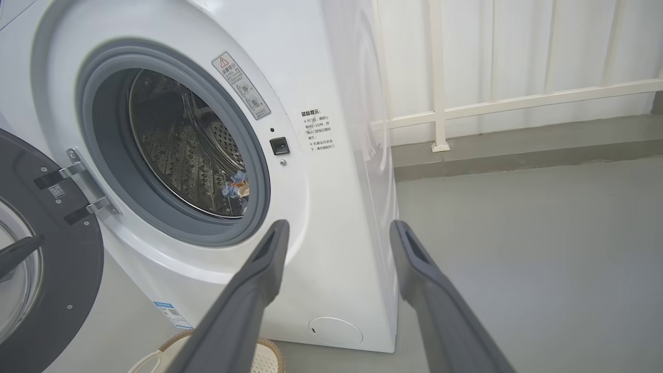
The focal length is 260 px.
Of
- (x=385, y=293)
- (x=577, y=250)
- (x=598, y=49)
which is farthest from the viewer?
(x=598, y=49)

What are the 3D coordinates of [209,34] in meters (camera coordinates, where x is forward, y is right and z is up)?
(0.268, -0.132, 0.161)

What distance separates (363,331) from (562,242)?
1.777 feet

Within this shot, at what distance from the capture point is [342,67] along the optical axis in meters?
0.256

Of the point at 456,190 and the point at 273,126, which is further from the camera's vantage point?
the point at 456,190

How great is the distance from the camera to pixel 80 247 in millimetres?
418

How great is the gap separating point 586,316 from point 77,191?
95.2 cm

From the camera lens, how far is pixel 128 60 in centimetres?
30.4

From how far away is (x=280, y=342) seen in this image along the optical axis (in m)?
0.571

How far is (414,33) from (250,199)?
0.814 metres

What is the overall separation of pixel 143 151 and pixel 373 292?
1.673ft

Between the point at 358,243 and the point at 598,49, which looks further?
the point at 598,49

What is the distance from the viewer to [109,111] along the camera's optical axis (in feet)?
1.305

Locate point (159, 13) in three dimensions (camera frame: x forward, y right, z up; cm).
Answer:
(26.9, -19.1, 18.9)

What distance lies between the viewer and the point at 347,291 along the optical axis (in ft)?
1.305

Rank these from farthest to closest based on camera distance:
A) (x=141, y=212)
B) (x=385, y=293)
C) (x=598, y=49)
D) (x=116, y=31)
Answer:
(x=598, y=49), (x=141, y=212), (x=385, y=293), (x=116, y=31)

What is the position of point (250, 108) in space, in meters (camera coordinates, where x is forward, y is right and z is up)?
(0.302, -0.097, 0.090)

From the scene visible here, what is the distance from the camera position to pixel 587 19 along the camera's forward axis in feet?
2.369

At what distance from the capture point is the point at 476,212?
0.766m

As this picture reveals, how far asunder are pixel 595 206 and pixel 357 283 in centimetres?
74.1

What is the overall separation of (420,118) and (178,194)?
2.763 ft

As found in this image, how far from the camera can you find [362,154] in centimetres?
31.5
